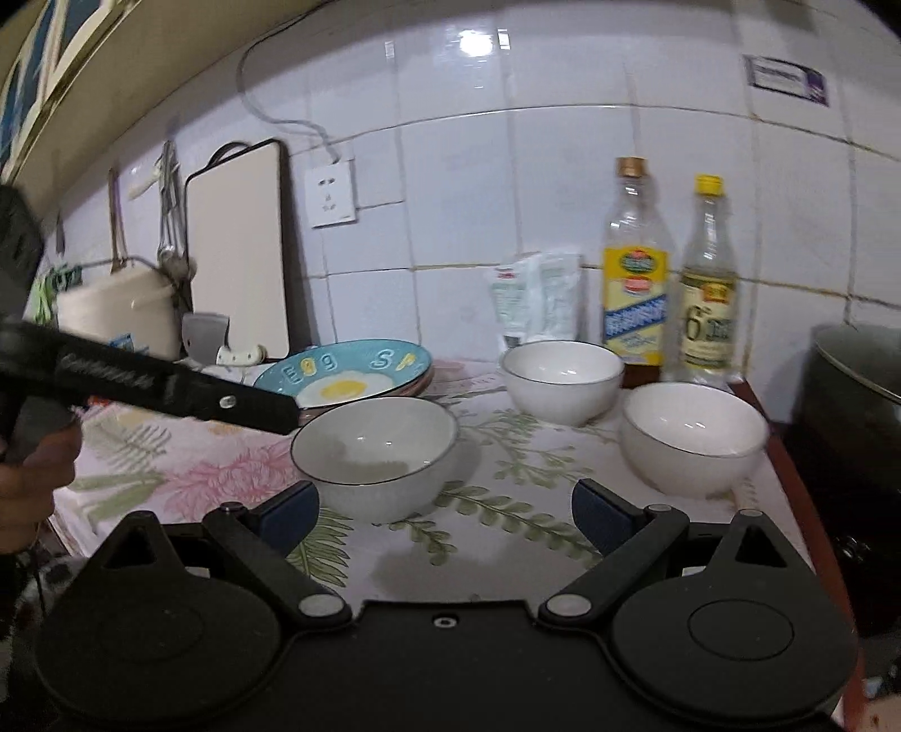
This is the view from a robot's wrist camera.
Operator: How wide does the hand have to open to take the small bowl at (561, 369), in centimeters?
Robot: ~10.7 cm
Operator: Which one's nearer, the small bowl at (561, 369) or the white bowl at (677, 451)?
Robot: The white bowl
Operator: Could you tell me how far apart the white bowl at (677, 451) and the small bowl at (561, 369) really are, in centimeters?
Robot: ~20.6 cm
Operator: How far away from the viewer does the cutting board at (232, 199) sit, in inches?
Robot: ~23.2 in
